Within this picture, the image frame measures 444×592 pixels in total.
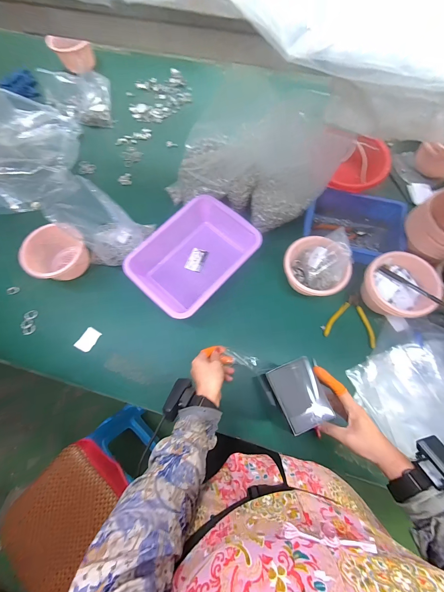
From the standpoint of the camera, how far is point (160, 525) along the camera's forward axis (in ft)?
0.921

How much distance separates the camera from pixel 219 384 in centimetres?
43.3

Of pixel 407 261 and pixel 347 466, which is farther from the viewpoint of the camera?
pixel 407 261

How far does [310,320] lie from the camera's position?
621 millimetres

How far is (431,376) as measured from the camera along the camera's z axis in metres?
0.558

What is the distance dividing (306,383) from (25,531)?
87.7cm

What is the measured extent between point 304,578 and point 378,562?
67 millimetres

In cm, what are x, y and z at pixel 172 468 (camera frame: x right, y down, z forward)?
(-6.8, 23.3, 32.6)

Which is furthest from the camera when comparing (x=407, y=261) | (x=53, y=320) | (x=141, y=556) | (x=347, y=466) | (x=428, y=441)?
(x=53, y=320)

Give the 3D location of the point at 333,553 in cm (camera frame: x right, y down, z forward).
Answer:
(9.1, 21.0, 19.6)

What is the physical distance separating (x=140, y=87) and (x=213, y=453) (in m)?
1.247

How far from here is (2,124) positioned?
0.736 meters

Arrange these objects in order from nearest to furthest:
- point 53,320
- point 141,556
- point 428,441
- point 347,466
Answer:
point 141,556 < point 428,441 < point 347,466 < point 53,320

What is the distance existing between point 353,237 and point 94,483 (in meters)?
1.042

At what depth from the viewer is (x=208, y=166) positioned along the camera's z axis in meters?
0.696

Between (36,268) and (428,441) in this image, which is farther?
(36,268)

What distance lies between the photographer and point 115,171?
77.9 cm

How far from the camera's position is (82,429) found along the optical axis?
111.4cm

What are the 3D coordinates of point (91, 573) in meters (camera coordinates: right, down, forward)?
(-0.124, 0.264, 0.229)

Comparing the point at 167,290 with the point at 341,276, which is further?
the point at 167,290

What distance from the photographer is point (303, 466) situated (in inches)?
14.71

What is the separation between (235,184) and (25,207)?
2.065 feet

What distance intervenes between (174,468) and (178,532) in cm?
6.4
